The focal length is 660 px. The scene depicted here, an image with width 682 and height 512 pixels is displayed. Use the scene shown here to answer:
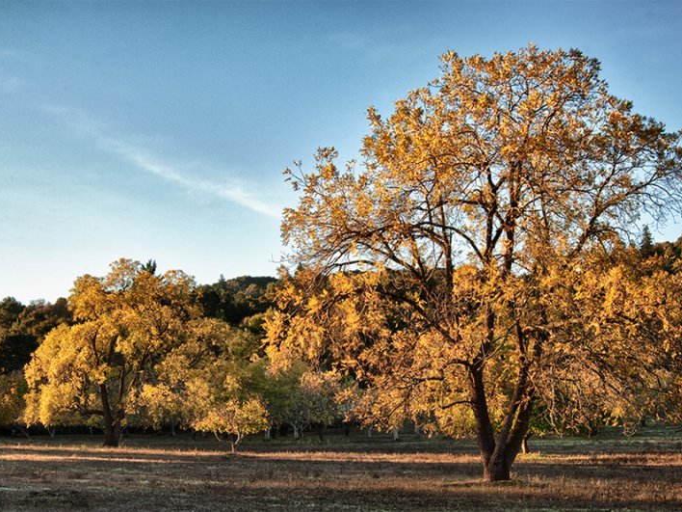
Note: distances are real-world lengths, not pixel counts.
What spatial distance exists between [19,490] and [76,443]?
56334mm

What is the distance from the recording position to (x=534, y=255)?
19.1 metres

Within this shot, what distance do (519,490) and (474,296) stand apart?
647 cm

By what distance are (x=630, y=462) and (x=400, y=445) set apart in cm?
3217

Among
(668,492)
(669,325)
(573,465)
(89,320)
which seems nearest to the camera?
(669,325)

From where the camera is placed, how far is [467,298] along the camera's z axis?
19.9 m

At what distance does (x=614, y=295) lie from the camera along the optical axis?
1719cm

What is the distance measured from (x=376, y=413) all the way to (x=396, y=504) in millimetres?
4075

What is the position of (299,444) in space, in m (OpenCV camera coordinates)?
(-4.81, 21.57, 75.32)

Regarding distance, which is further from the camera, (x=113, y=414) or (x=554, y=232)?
(x=113, y=414)

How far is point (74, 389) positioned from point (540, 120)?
4445 cm

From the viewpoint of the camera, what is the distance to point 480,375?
891 inches

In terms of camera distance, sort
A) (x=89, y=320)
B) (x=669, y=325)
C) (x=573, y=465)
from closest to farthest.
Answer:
(x=669, y=325) < (x=573, y=465) < (x=89, y=320)

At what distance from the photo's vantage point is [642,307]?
17301mm

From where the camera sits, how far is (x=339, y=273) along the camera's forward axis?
822 inches

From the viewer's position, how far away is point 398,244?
838 inches

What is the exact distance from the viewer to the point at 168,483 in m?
23.3

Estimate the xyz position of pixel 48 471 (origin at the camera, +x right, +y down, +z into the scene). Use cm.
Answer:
(-1166, 861, 2630)

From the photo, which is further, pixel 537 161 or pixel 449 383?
pixel 449 383

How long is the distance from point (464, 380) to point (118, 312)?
115 ft

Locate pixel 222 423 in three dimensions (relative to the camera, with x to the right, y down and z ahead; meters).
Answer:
(-9.50, 13.50, 52.88)

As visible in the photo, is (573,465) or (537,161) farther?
(573,465)

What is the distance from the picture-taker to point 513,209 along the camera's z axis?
66.7 feet
